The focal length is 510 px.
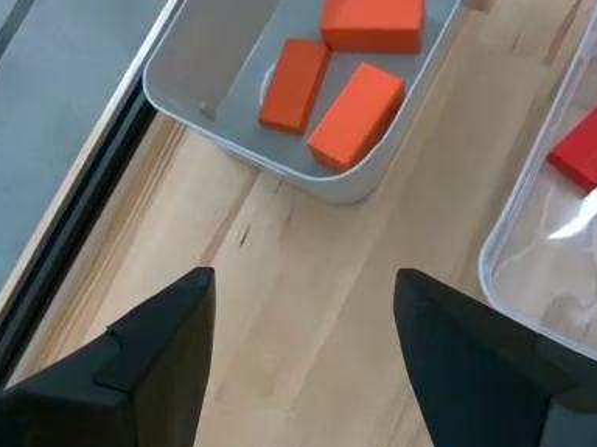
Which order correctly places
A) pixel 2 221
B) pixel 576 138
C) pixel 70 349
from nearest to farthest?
pixel 576 138 < pixel 70 349 < pixel 2 221

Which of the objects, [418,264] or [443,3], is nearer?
[418,264]

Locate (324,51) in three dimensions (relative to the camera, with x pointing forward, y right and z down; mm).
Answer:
(328, 16, -113)

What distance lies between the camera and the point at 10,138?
1.49 m

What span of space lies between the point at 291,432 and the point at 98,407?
272mm

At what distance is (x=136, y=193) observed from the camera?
0.35m

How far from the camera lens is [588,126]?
277mm

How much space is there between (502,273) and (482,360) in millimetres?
232

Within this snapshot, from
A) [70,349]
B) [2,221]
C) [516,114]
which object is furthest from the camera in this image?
[2,221]

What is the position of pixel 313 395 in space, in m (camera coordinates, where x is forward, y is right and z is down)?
(0.298, 0.008, 0.100)

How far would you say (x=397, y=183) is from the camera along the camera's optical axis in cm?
31.4

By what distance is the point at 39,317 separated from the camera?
34.8 centimetres

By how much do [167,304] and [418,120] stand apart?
0.876 feet

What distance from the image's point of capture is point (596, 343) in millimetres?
272

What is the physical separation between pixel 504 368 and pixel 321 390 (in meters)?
0.24

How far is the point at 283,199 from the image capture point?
0.33m

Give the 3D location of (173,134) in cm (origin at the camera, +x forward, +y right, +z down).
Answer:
(35.8, -9.1, -6.5)

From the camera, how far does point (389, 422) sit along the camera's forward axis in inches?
11.27

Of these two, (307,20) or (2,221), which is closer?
(307,20)

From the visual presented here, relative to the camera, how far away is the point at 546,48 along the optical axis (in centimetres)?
31.2

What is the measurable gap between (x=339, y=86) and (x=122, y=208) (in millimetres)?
175

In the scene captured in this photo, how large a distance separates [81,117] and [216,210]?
1.29m

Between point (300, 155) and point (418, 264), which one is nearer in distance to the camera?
point (418, 264)
